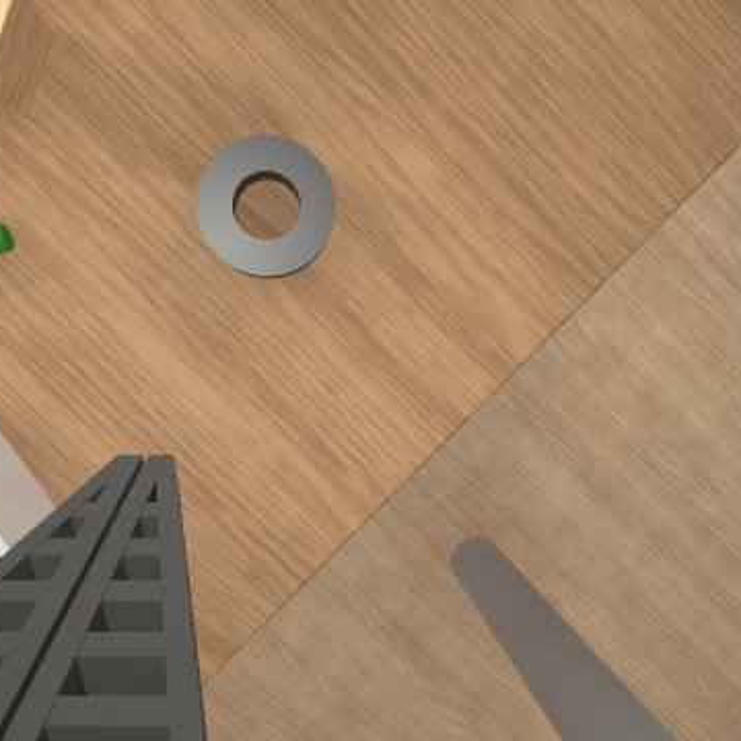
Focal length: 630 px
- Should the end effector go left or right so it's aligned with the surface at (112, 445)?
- Left
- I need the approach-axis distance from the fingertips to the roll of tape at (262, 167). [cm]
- 21.9 centimeters
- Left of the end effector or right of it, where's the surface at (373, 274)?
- Right
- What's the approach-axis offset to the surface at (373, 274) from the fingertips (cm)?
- 22.2 centimeters
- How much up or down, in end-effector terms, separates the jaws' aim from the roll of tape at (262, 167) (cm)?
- Up 1.3 centimeters
